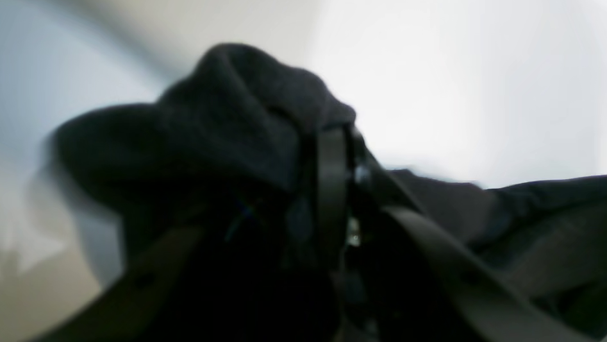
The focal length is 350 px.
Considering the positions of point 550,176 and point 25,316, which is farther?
point 550,176

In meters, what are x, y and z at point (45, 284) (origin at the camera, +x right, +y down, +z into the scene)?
(-0.152, 0.067, 0.207)

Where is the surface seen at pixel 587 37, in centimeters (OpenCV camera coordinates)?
(29.7, -13.9, 35.2)

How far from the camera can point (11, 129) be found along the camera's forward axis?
21.4 centimetres

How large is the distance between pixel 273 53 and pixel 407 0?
0.135 m

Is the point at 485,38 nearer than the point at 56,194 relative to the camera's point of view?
No

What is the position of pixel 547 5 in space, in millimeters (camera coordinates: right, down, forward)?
(249, -168, 344)

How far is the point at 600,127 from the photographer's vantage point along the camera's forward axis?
337mm

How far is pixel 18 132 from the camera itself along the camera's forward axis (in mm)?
215

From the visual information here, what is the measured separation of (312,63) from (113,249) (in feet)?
0.621

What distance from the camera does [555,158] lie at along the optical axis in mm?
316

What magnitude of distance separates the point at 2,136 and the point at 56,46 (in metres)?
0.066

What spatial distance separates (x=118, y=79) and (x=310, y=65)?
0.135 meters

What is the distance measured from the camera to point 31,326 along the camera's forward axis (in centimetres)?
20.2

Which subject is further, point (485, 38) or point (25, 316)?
point (485, 38)

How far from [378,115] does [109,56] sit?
19.7cm

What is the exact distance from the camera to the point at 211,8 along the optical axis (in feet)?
0.842

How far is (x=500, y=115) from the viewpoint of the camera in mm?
307

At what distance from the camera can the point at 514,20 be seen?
0.329m

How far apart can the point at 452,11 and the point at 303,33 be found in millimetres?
146

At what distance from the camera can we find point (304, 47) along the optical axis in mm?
270
